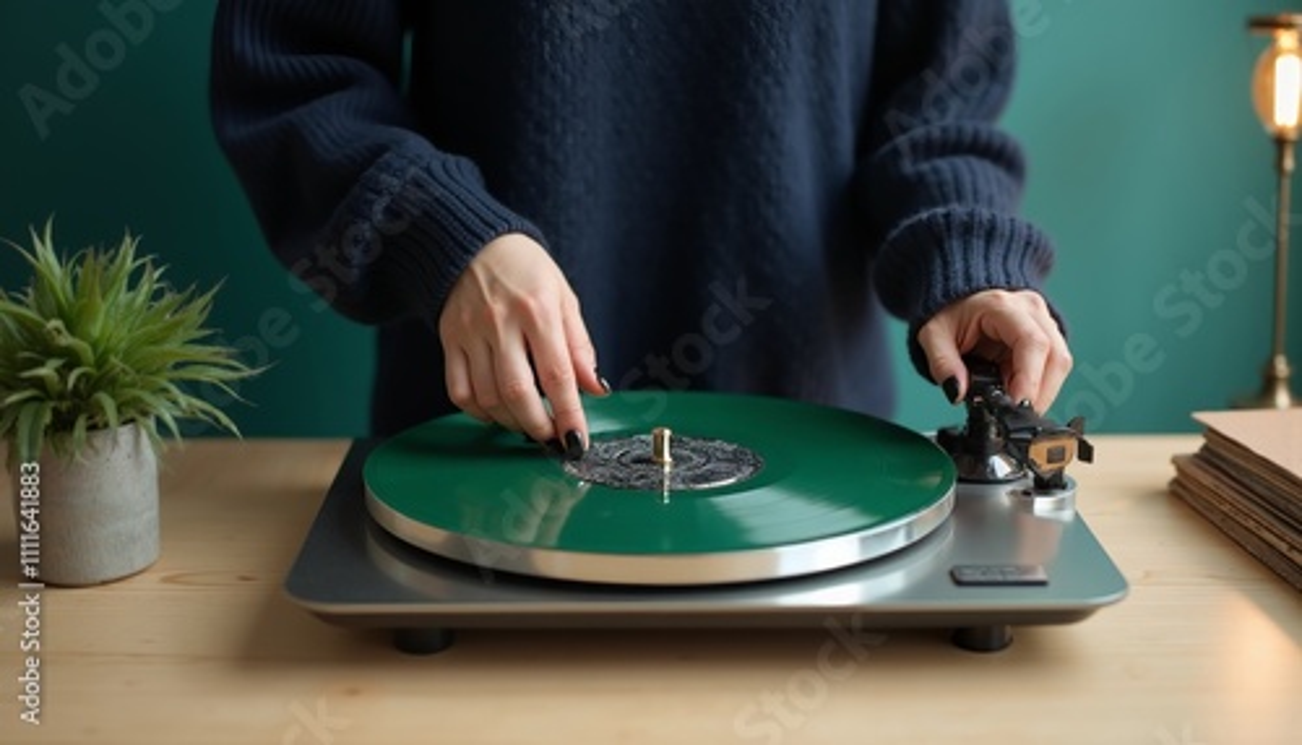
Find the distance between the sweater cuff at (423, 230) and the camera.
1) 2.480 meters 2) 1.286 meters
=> 2)
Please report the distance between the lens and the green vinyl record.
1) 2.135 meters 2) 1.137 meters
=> 2)
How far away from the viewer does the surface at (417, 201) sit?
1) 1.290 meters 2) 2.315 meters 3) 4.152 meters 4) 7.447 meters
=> 1)
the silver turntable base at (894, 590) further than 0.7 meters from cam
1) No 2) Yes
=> 2)
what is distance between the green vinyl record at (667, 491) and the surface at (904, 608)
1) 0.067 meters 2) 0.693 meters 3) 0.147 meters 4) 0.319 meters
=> 3)
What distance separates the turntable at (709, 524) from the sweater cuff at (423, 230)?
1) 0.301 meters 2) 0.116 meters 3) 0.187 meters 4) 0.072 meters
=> 1)
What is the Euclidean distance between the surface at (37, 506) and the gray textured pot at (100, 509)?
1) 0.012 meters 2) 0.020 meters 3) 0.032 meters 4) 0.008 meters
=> 3)
